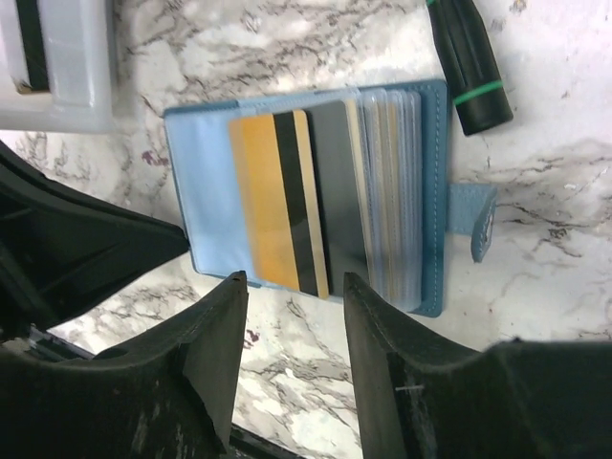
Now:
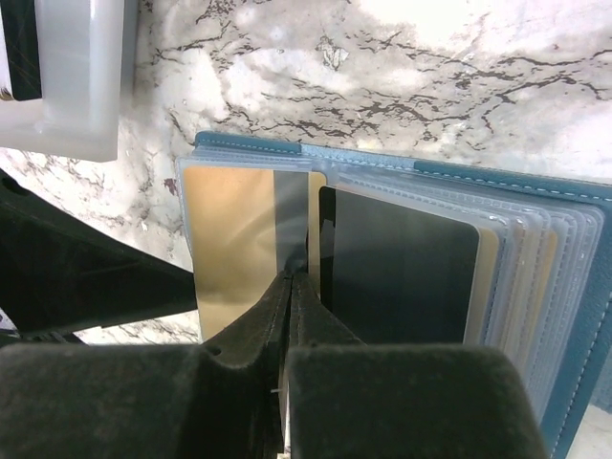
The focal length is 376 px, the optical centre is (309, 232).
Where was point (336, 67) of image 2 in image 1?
[256, 30]
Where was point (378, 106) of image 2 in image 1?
[286, 51]
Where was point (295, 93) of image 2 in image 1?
[232, 55]
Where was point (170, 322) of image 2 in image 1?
[157, 286]
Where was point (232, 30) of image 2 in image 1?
[182, 20]
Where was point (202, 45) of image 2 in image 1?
[161, 37]
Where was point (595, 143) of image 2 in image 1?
[410, 40]
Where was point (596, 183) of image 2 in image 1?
[417, 65]
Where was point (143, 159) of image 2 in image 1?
[123, 141]
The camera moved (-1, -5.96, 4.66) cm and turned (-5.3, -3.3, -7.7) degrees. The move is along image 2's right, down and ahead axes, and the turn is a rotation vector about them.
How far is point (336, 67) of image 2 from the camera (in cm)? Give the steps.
Match in image 1: (256, 30)
Lens distortion: small
Corrected for the turn = (256, 30) rotated by (5.3, 3.3, 7.7) degrees = (307, -20)
Parallax in y = -20 - 67 = -87 px
Pixels from centre = -20 - 232 = -252 px
Depth = (focal length · move down - pixels from centre · move ahead) / parallax = (376 · (-5.96) - (-252) · 4.66) / (-87) = (-2240.96 - (-1174.32)) / (-87) = -1066.64 / (-87) = 12.3 cm
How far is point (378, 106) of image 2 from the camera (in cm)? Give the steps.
Match in image 1: (286, 51)
Lens distortion: small
Corrected for the turn = (286, 51) rotated by (5.3, 3.3, 7.7) degrees = (335, 6)
Parallax in y = 6 - 106 = -100 px
Pixels from centre = 6 - 232 = -226 px
Depth = (focal length · move down - pixels from centre · move ahead) / parallax = (376 · (-5.96) - (-226) · 4.66) / (-100) = (-2240.96 - (-1053.16)) / (-100) = -1187.8 / (-100) = 11.9 cm
